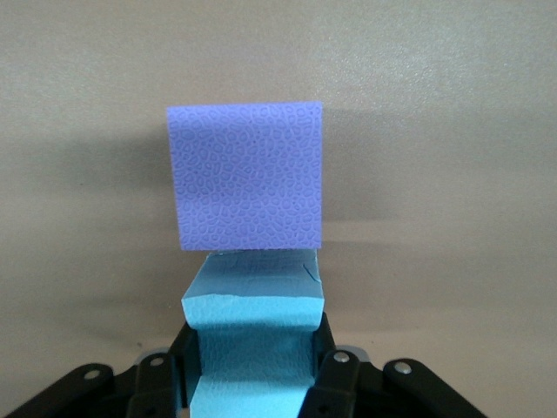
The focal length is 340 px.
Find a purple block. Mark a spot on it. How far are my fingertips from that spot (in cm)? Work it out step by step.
Where the fingertips would meet: at (258, 333), depth ≈ 16.4 cm
Purple block: at (246, 160), depth ≈ 12.7 cm
Forward = object depth − fingertip depth = 12.7 − 16.4 = -3.7 cm
Right of the fingertips ≈ -0.2 cm
Down from the fingertips ≈ -7.9 cm
Distance = √(forward² + right² + down²) = √((-3.7)² + (-0.2)² + (-7.9)²) = 8.7 cm
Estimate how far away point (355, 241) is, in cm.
20.0
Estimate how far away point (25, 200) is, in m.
0.198
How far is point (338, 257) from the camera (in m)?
0.203
